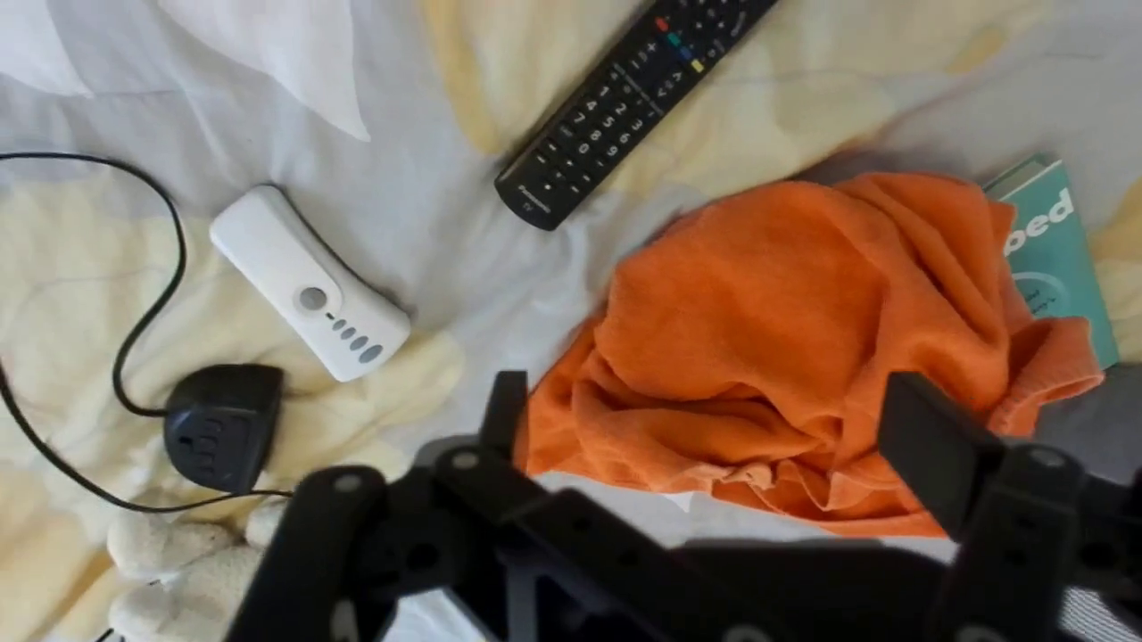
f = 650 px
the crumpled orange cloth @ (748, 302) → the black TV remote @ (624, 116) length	14 centimeters
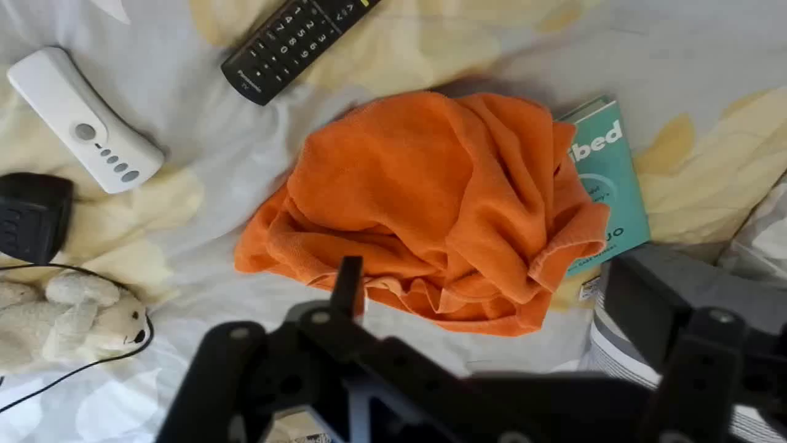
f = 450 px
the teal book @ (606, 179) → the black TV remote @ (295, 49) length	38 centimeters
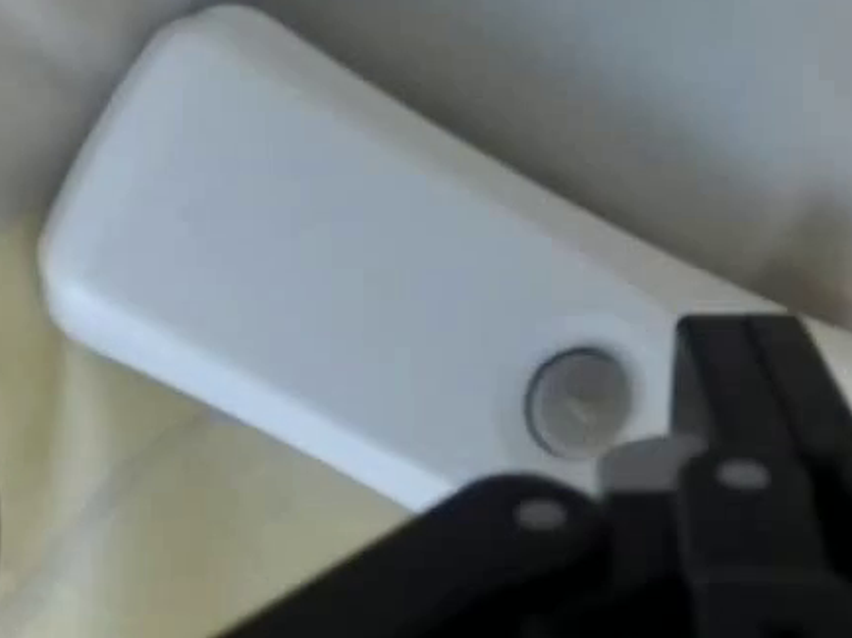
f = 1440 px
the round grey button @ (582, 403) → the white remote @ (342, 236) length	4 centimeters
